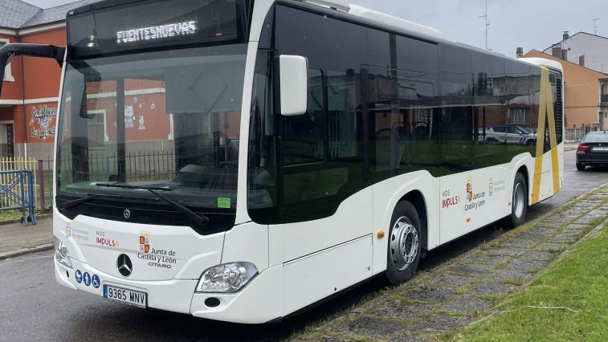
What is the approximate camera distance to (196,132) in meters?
4.70

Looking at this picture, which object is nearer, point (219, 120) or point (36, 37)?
point (219, 120)

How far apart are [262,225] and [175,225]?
2.21 feet

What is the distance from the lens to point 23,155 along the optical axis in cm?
2876

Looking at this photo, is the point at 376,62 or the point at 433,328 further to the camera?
the point at 376,62

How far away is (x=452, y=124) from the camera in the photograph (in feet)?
25.9

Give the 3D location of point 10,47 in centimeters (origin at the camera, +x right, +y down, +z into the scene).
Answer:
(-261, -110, 537)

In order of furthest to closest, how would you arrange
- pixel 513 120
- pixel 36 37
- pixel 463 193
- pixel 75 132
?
pixel 36 37 > pixel 513 120 > pixel 463 193 > pixel 75 132

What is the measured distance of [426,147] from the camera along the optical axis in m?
7.12

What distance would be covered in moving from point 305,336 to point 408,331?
87 cm

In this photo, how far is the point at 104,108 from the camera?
209 inches

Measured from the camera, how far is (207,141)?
4.65 m

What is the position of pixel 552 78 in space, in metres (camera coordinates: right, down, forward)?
(4.98, -1.86, 11.95)

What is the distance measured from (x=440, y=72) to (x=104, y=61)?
4.20 meters

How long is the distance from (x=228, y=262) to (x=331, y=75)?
1.95 m

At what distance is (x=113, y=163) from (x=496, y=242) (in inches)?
236

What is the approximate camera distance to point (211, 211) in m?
4.51

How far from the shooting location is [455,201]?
7.88 meters

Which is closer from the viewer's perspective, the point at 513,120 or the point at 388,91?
the point at 388,91

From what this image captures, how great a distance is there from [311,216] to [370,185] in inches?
42.7

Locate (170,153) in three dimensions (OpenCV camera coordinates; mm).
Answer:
(-1060, -138, 4791)

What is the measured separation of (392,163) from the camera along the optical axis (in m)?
6.33

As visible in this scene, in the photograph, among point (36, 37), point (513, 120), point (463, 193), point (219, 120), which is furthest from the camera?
point (36, 37)
